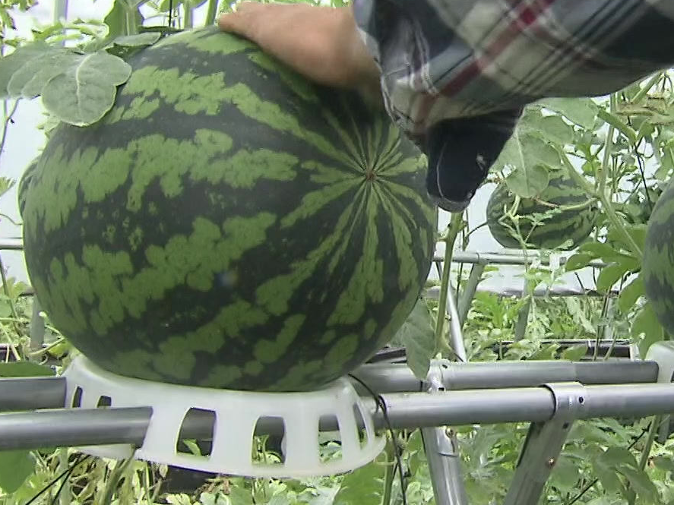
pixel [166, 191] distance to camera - 0.972 m.
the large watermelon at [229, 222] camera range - 0.970 m.
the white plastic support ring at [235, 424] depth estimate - 0.941 m.
